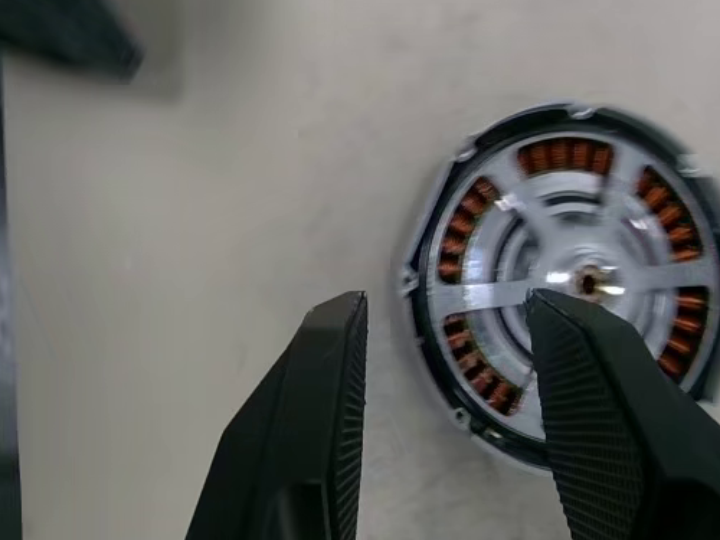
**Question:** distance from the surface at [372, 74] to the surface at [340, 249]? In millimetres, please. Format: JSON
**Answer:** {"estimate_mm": 53}

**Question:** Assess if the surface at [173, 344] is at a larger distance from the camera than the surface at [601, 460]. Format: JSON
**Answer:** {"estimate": true}

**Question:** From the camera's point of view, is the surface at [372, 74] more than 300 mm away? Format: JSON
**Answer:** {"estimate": false}

